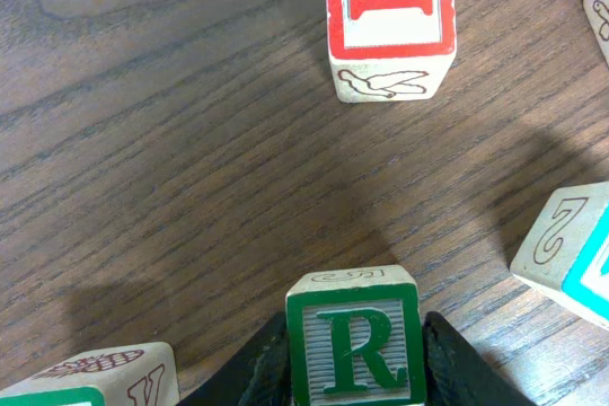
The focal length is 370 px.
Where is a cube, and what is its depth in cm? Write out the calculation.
Location: (352, 306)
Opposite edges: (290, 343), (420, 333)
Apparent size = sqrt((420 - 290)^2 + (343 - 333)^2) = 130 px
Actual size ≈ 2.9 cm
Depth = focal length * actual size / apparent size = 370 * 2.9 / 130 = 8.3 cm
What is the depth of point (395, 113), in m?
0.113
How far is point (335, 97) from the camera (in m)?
0.114
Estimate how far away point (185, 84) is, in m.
0.116
